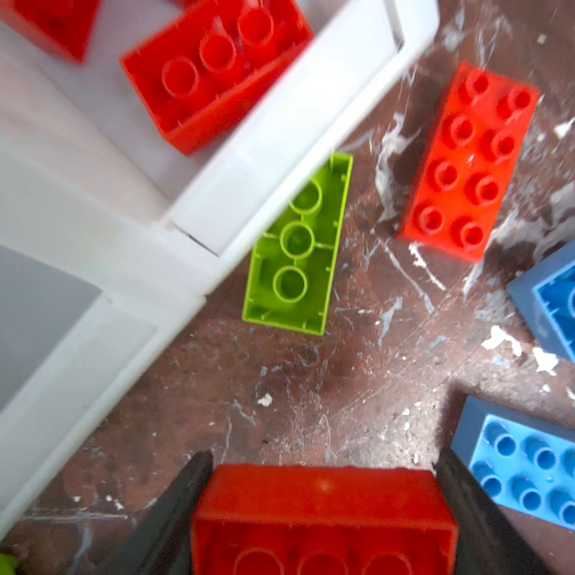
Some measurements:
If the image were cropped to keep only x < width / 2, would the blue lego located at (x=548, y=472) be cut out?
Yes.
To move the red lego located at (x=488, y=106) toward the middle of the image, do I slide it left or right?
Left.
Pulling the red lego located at (x=488, y=106) to centre it in the picture: is the leading edge its left or right side?
Left.
